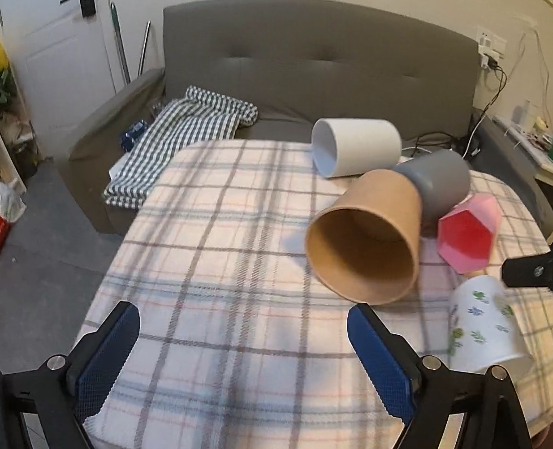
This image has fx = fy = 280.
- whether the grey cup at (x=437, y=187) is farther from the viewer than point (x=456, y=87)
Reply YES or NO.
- NO.
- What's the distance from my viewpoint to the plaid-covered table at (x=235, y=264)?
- 9.5 inches.
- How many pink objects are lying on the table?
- There is one pink object on the table.
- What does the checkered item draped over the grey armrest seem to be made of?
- Woven fabric
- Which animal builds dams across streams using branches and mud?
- The beaver
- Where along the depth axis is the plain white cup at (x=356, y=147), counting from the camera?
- 11.9 inches.
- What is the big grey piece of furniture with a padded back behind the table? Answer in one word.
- Sofa
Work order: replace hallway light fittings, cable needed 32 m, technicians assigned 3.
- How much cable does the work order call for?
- The work order calls for 32 m of cable.
